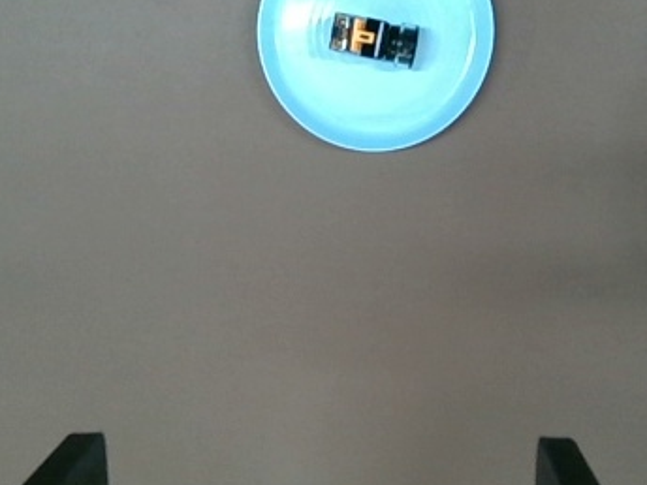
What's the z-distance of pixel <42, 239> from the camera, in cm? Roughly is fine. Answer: Approximately 65cm.
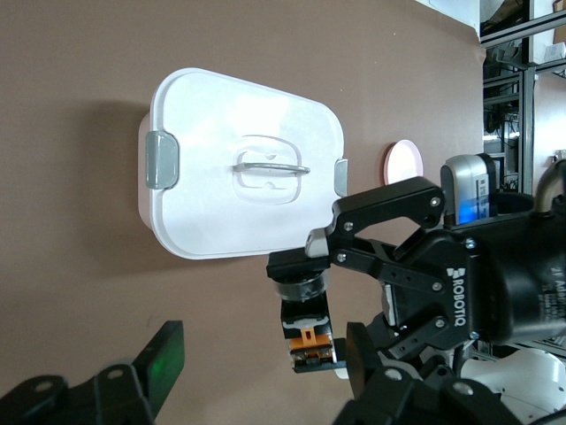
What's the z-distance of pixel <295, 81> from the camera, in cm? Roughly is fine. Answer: Approximately 71cm.
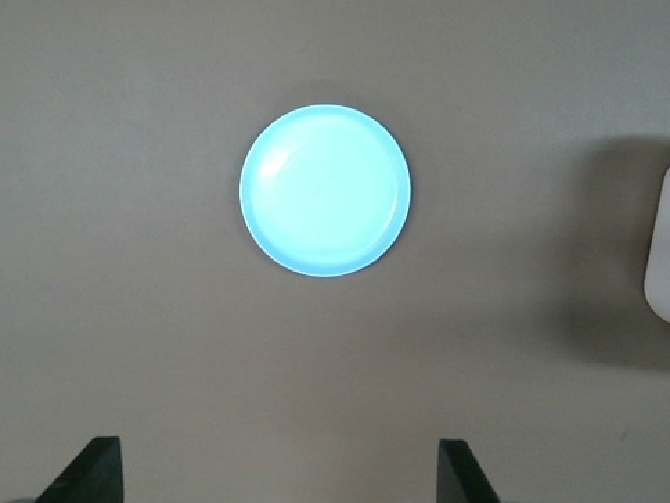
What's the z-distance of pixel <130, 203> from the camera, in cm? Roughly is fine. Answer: Approximately 60cm.
